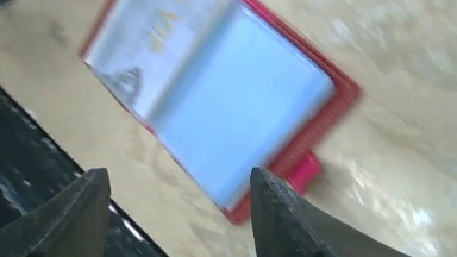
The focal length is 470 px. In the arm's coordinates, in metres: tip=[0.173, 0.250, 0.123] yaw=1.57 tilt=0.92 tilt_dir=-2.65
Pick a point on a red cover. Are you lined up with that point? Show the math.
Red cover: at (286, 163)
Where the gripper would land if it went straight down: (292, 140)
Offset right in the picture: about -0.004 m
Offset up in the picture: about -0.013 m
Picture right, in the arm's axes = (cos(yaw), sin(yaw)) = (cos(1.57), sin(1.57)) = (0.001, 1.000)
Picture up, in the arm's axes = (-sin(yaw), cos(yaw)) = (-1.000, 0.001)
Move = offset right * picture right + offset up * picture up = -0.004 * (0.001, 1.000) + (-0.013) * (-1.000, 0.001) = (0.013, -0.004) m
Goal = tip + move = (0.173, 0.250) + (0.013, -0.004) = (0.186, 0.246) m
Distance to move = sqrt(0.013^2 + (-0.004)^2) = 0.014 m
Lined up (within 0.02 m)? 0.014 < 0.02, so yes
